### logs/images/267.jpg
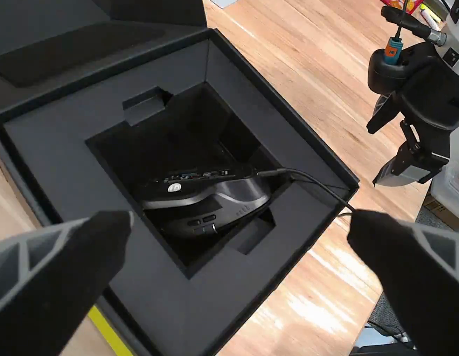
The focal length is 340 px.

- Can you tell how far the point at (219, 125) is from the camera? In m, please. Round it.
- 0.32 m.
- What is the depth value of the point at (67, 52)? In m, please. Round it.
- 0.33 m.
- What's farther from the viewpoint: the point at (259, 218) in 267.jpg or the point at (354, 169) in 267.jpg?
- The point at (354, 169) in 267.jpg.
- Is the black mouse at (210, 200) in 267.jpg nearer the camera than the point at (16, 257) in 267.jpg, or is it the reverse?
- The point at (16, 257) in 267.jpg.
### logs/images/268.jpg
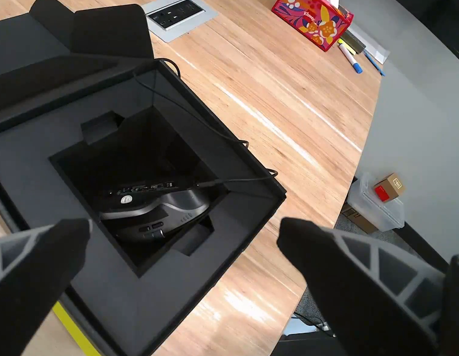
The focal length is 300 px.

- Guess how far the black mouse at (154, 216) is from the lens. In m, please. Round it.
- 0.26 m.
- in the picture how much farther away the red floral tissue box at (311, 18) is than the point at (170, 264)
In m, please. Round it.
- 0.64 m.
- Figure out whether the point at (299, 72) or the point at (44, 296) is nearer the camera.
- The point at (44, 296).
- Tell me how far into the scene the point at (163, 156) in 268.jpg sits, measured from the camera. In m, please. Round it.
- 0.33 m.
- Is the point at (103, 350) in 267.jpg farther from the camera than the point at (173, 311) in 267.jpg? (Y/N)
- Y.
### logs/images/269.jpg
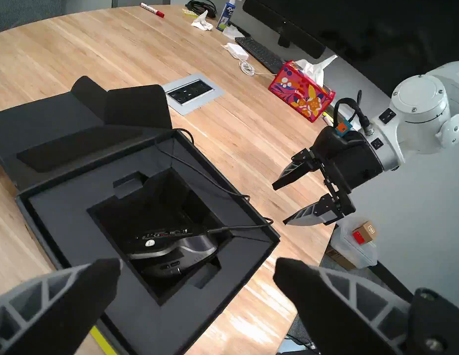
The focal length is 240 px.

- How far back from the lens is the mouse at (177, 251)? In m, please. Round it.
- 0.25 m.
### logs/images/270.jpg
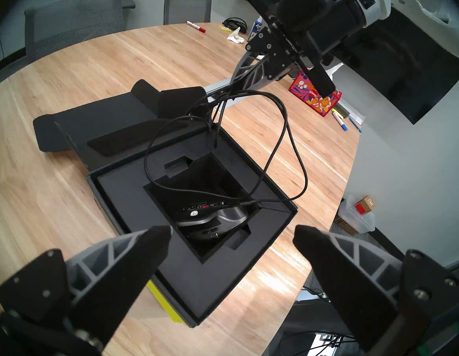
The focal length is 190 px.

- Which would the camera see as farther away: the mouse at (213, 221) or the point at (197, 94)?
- The point at (197, 94).
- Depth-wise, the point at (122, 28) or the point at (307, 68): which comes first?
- The point at (307, 68).
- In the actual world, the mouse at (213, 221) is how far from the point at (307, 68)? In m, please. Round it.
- 0.22 m.
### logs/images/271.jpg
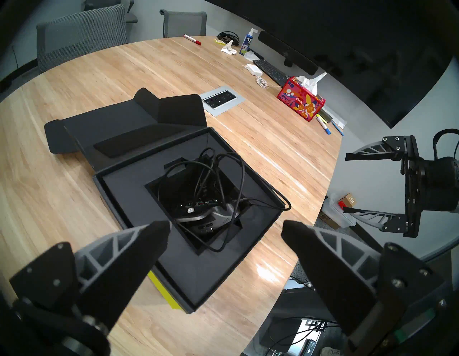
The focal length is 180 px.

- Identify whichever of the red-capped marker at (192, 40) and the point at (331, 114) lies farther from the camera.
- The point at (331, 114).
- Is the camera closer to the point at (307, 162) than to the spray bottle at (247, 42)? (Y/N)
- Y.
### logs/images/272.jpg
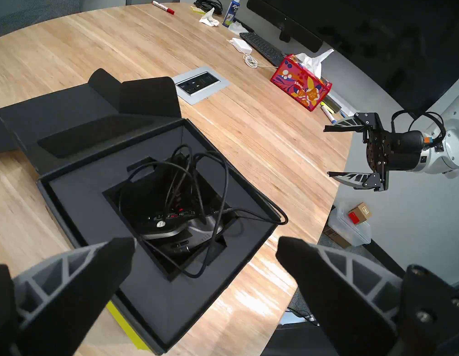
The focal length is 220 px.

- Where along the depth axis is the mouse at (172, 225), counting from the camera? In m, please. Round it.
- 0.26 m.
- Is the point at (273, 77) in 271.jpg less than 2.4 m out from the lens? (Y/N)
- Y.
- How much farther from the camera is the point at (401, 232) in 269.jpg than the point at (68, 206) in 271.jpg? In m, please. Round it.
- 1.24 m.
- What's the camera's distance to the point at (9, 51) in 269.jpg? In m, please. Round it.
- 0.49 m.
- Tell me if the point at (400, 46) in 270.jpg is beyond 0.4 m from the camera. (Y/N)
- Y.
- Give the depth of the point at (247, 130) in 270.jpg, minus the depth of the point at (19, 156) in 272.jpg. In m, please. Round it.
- 0.29 m.
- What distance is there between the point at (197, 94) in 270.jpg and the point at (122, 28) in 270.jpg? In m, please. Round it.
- 0.80 m.
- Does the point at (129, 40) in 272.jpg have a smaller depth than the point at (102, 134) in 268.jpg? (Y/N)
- N.
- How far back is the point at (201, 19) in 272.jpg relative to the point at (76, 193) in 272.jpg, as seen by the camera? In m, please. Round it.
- 0.86 m.
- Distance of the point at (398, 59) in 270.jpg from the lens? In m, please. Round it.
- 0.78 m.
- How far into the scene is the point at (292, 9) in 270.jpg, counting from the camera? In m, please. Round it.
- 0.14 m.
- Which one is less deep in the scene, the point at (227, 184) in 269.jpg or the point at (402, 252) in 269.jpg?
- The point at (227, 184) in 269.jpg.
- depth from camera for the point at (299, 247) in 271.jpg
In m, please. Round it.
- 0.09 m.
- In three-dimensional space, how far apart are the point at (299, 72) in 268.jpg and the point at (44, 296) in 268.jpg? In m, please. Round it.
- 0.81 m.
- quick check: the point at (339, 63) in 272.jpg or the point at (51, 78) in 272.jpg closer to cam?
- The point at (51, 78) in 272.jpg.
